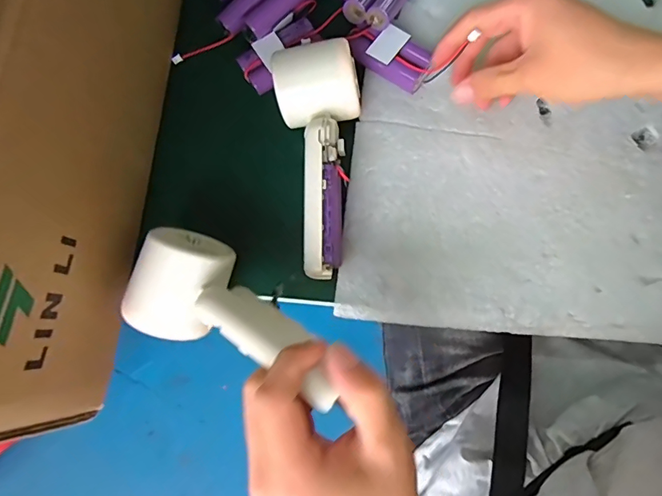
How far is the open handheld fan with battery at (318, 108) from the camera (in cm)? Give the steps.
Endpoints: (293, 47), (332, 276)
Physical size ≈ 15.9 cm
Apparent size = sqrt((332 - 293)^2 + (276 - 47)^2) = 232 px
Focal length ≈ 450 px
Depth = focal length * physical size / apparent size = 450 * 15.9 / 232 = 30.8 cm
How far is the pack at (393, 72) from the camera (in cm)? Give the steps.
Endpoints: (349, 40), (421, 83)
Physical size ≈ 6.4 cm
Apparent size = sqrt((421 - 349)^2 + (83 - 40)^2) = 84 px
Depth = focal length * physical size / apparent size = 450 * 6.4 / 84 = 34.3 cm
